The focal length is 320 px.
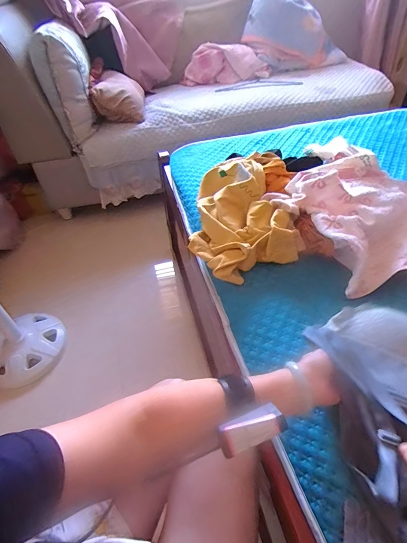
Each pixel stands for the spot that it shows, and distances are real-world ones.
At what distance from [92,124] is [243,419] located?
4.590ft

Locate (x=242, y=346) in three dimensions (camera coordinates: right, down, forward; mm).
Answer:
(70, 135, 581)

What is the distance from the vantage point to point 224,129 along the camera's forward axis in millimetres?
1472

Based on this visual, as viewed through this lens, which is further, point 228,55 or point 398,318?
point 228,55

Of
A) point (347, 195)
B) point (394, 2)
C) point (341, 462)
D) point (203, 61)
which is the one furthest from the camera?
point (394, 2)

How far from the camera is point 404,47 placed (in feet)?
7.13

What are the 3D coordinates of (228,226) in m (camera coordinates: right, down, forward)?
(0.054, -0.097, 0.695)

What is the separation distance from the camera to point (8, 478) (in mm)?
231

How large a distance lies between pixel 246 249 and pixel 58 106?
1.11 metres

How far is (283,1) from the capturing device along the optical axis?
169.9 cm

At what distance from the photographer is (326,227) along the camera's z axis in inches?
24.80

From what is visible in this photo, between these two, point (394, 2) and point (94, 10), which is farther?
point (394, 2)

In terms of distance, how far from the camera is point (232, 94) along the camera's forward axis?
1.70 m

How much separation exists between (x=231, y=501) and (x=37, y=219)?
4.819ft

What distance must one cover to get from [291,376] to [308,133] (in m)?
0.97

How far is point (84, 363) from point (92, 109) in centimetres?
102.8

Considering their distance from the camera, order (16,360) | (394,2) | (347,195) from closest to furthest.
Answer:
(347,195) < (16,360) < (394,2)

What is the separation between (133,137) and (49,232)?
0.60m

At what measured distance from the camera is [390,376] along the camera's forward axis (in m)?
0.42

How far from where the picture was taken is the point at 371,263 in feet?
2.22

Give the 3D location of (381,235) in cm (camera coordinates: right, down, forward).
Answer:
(39.9, -8.0, 71.8)

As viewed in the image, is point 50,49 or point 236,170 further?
point 50,49

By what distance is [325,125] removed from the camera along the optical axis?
45.35 inches
